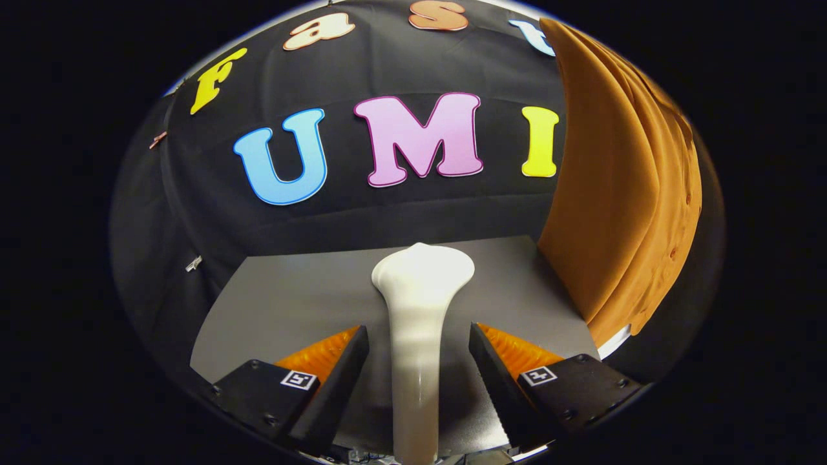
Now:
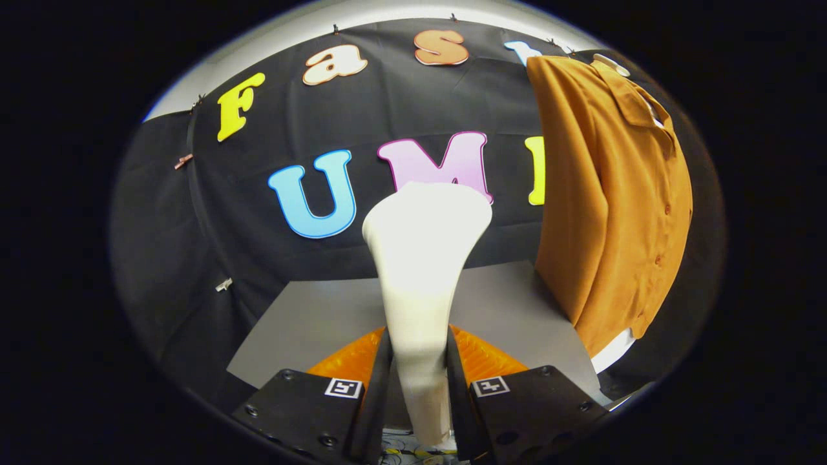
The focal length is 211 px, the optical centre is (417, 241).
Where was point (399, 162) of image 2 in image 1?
[378, 120]
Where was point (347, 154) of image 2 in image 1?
[320, 112]
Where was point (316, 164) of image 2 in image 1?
[285, 125]
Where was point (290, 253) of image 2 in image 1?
[256, 223]
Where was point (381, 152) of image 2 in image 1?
[358, 110]
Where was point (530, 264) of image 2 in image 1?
[531, 240]
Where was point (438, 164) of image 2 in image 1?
[423, 123]
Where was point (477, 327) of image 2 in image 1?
[468, 322]
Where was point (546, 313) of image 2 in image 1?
[552, 300]
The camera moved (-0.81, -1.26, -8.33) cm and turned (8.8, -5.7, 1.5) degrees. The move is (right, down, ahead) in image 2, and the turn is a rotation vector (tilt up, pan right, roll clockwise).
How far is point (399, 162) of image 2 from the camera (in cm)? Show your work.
Same point in image 1: (378, 120)
Lens distortion: too large to triangulate
Depth by eye: about 64.6 cm
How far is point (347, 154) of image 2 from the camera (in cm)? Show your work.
Same point in image 1: (320, 112)
Lens distortion: too large to triangulate
Depth by eye: about 61.3 cm
